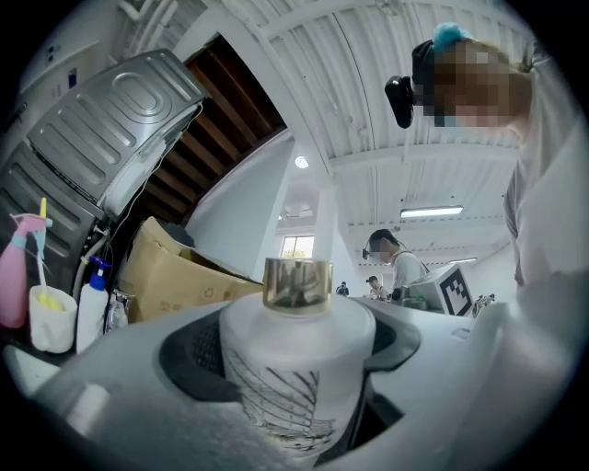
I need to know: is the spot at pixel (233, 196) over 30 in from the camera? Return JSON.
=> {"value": true}
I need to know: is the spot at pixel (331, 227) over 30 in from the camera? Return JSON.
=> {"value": true}
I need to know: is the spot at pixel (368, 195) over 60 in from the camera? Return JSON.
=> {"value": true}
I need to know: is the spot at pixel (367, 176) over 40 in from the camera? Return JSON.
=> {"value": true}
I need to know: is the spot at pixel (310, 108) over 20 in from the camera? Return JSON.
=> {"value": true}
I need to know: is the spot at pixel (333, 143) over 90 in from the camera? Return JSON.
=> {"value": false}
